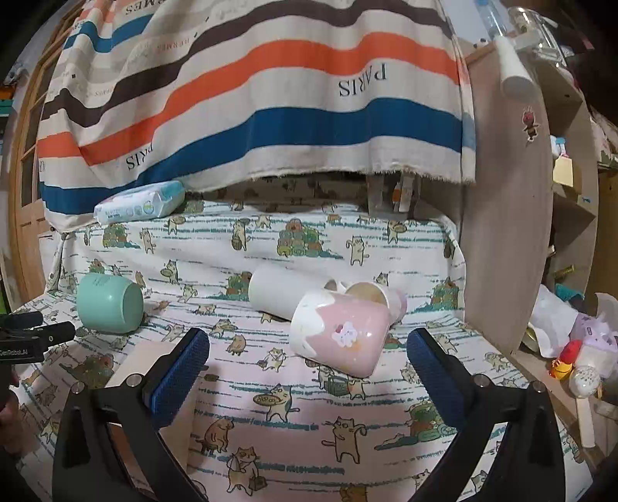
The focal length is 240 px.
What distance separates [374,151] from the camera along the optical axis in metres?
0.318

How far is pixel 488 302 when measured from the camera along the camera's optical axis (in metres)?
0.303

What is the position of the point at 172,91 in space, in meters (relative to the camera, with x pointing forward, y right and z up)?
(0.347, -0.294, 0.361)

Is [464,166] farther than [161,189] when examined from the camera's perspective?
No

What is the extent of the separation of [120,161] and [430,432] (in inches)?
28.96

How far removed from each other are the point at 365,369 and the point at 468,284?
0.940 ft

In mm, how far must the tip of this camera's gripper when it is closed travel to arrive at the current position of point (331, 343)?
101

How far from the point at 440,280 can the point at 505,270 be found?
0.157 meters

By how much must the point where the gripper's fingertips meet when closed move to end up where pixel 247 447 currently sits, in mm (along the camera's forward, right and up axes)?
(14, -51, -115)

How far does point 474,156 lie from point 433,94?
0.124 metres

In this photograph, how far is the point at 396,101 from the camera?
0.905ft

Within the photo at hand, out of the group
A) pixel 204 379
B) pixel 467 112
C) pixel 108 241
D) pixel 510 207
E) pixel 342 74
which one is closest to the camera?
pixel 204 379

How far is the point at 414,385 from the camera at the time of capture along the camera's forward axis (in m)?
0.219

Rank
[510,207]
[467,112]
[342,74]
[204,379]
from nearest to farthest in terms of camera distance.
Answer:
1. [204,379]
2. [510,207]
3. [467,112]
4. [342,74]

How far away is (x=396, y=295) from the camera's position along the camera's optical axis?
1.153 ft

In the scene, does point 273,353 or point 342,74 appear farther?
point 342,74

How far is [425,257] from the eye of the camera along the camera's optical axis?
40.8cm

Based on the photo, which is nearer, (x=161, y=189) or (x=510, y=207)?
(x=510, y=207)

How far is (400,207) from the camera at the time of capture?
1.227ft

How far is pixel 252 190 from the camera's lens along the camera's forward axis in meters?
0.523

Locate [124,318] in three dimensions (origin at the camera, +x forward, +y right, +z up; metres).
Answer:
(0.243, -0.252, -0.079)

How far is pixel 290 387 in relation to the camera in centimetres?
22.0

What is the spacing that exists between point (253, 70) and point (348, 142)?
0.215 meters

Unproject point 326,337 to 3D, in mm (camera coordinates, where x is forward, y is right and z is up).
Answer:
(221, 16, -75)

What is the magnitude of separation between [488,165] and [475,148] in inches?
1.48

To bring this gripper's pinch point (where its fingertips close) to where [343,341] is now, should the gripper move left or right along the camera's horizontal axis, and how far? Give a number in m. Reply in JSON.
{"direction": "right", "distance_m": 0.031}

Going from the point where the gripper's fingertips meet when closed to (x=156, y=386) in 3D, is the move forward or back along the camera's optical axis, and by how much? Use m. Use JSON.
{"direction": "back", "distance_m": 0.067}
